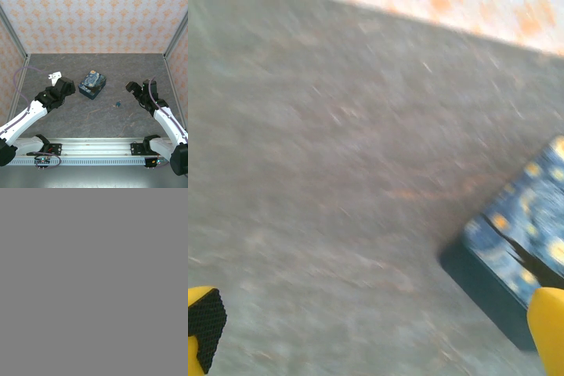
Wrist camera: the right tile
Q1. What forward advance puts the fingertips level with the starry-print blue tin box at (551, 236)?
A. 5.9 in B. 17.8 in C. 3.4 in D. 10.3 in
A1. A.

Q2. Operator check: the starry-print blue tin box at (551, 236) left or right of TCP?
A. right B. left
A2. A.

